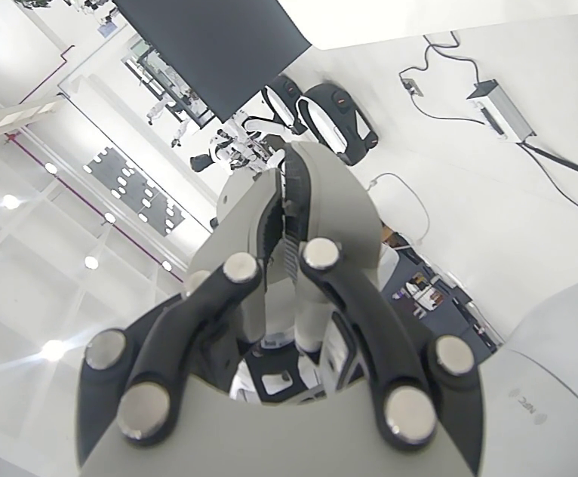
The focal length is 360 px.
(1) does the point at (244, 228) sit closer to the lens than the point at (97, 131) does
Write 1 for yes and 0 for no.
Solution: 1
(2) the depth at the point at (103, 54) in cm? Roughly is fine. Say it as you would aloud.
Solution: Five hundred twenty-eight centimetres
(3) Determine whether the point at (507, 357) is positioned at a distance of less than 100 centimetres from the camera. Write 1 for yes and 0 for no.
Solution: 1
